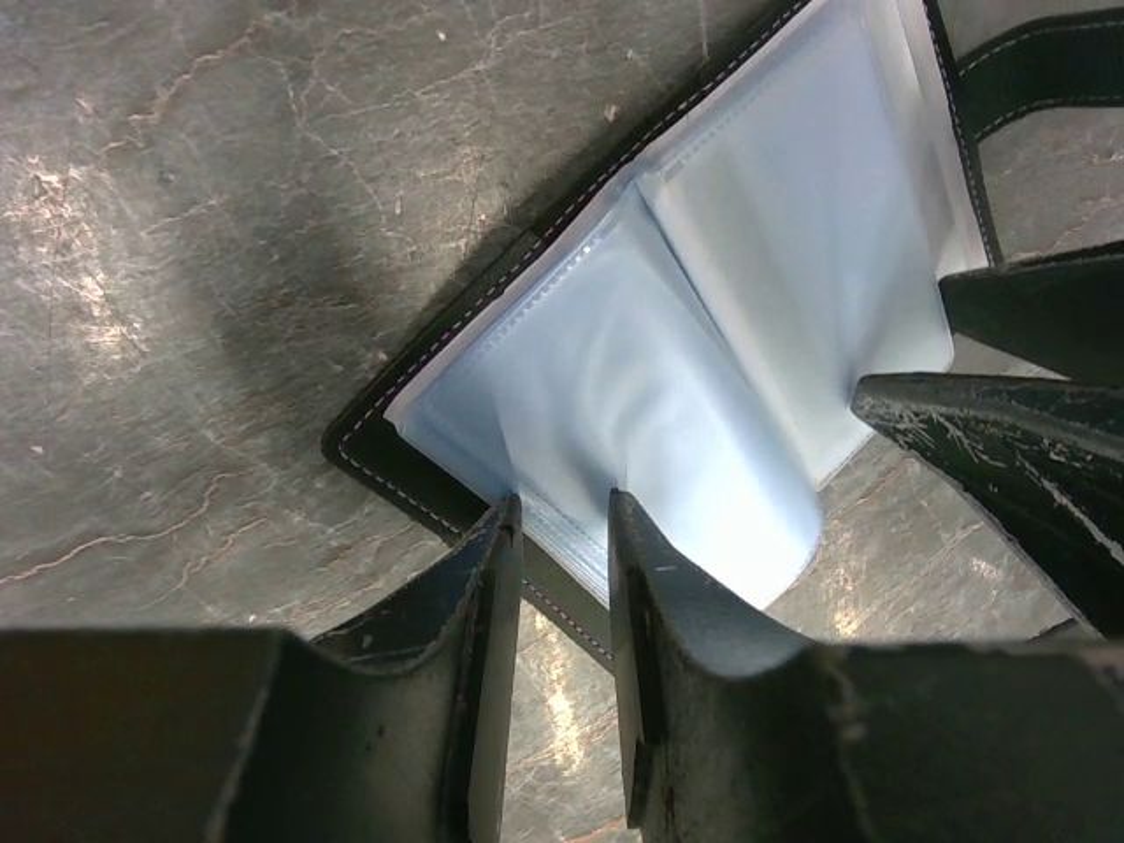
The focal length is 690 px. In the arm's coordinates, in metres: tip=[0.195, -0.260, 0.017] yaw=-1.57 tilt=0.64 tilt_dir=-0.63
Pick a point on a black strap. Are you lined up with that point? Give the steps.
Black strap: at (1063, 60)
Going straight down, the gripper lands at: (560, 511)
Offset right in the picture ≈ 0.120 m
Offset up in the picture ≈ 0.094 m
Picture right, in the arm's axes = (cos(yaw), sin(yaw)) = (cos(-1.57), sin(-1.57)) = (0.001, -1.000)
Picture up, in the arm's axes = (-sin(yaw), cos(yaw)) = (1.000, 0.001)
Move = offset right × picture right + offset up × picture up = 0.120 × (0.001, -1.000) + 0.094 × (1.000, 0.001) = (0.094, -0.120) m
New position = tip + move = (0.195, -0.260) + (0.094, -0.120) = (0.289, -0.380) m
Length of the move = √(0.094² + (-0.120)²) = 0.152 m
Lined up (within 0.02 m)? 0.152 ≥ 0.02, so no
